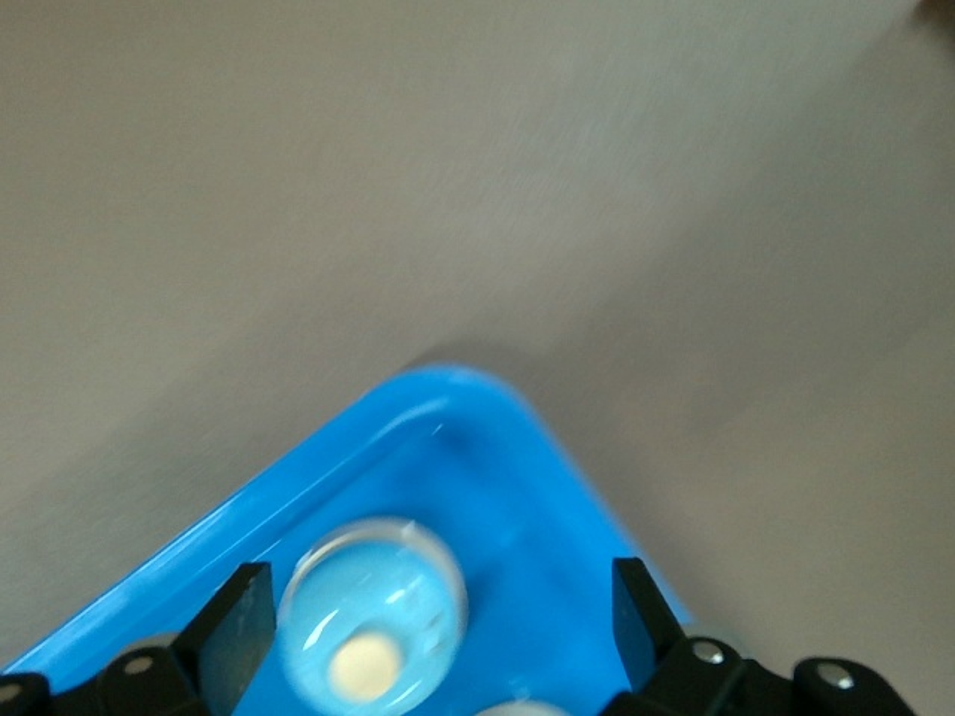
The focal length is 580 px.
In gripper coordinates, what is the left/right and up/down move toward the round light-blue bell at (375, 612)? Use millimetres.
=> 24 left / 26 down
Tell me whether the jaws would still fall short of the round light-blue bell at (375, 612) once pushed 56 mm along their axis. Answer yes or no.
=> No.
